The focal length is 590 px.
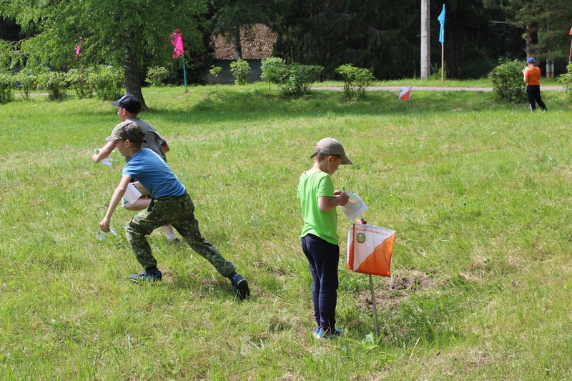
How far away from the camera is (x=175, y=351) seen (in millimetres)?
4555

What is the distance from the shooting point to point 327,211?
4.52m

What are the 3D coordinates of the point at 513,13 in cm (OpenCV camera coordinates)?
(1435, -1117, 3734)

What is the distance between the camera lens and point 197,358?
14.6 ft

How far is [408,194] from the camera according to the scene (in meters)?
8.86

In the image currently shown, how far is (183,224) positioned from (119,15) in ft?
62.5

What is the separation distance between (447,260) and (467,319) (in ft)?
4.71

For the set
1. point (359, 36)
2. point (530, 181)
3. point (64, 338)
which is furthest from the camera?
point (359, 36)

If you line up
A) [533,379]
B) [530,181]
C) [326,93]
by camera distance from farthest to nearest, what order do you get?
1. [326,93]
2. [530,181]
3. [533,379]

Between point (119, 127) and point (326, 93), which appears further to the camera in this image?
point (326, 93)

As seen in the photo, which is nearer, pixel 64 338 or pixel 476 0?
pixel 64 338

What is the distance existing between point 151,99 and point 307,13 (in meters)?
16.5

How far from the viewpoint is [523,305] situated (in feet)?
16.5

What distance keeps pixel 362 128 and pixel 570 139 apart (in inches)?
187

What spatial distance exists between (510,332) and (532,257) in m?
1.97

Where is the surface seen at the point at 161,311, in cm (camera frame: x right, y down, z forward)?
(-112, 108, 532)

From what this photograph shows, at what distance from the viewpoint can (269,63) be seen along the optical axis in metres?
26.3

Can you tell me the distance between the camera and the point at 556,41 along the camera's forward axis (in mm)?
34938

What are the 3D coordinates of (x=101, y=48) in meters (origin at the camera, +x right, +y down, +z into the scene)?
(-7.47, -5.74, 24.05)

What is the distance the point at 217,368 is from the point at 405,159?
7.69m

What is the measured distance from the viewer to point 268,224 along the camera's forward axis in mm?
7793

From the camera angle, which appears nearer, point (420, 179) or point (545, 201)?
point (545, 201)

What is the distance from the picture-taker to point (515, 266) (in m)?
6.10
